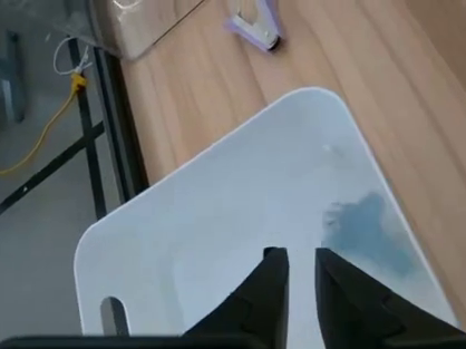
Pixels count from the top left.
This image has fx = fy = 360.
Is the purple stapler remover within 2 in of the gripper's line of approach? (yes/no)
no
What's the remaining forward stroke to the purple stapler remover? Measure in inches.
8.4 in
